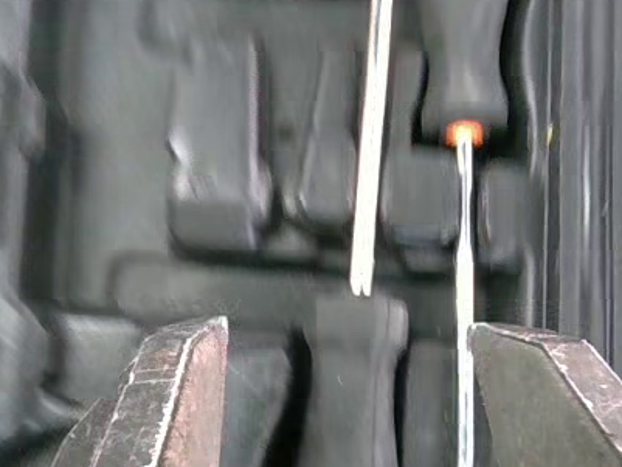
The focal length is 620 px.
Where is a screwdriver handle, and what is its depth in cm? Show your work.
Position in the image: (355, 335)
Opposite edges: (305, 420), (394, 424)
Apparent span = sqrt((394 - 305)**2 + (424 - 420)**2) = 89 px
Actual span ~ 1.9 cm
Distance from the camera = focal length * actual span / apparent span = 620 * 1.9 / 89 = 13.2 cm
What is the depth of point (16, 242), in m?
0.136
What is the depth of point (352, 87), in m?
0.147
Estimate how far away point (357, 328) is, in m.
0.133
